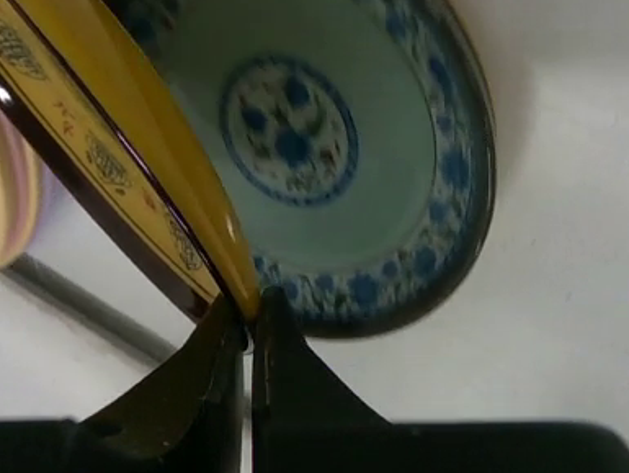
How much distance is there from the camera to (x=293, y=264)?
0.24 meters

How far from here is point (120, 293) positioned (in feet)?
1.08

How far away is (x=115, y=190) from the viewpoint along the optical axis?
0.13m

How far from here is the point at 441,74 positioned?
17.3cm

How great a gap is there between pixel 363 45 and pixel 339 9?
12 millimetres

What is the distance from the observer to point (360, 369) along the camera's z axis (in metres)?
0.28

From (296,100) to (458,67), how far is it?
56 mm

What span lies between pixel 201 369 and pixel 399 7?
119 mm

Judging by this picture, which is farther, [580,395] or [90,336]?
[90,336]

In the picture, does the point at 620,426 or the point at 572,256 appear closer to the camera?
the point at 572,256

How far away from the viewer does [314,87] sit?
200 millimetres

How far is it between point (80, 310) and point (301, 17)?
0.23m

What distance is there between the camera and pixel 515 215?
0.666ft

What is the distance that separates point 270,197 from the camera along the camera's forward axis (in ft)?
0.77

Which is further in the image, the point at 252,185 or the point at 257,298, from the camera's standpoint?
the point at 252,185

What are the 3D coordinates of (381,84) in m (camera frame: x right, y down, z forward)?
(0.019, -0.044, 0.187)

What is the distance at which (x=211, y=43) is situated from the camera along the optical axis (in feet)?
0.68

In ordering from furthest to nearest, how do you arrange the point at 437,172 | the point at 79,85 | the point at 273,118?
the point at 273,118 → the point at 437,172 → the point at 79,85

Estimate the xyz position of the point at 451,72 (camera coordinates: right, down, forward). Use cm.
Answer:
(3.6, -4.3, 17.1)

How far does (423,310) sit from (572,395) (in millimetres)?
63

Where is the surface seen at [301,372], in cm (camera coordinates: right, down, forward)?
(-0.2, 1.9, 9.3)

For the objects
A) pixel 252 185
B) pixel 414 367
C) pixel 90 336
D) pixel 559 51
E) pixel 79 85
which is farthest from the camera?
pixel 90 336

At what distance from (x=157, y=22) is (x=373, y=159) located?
86mm
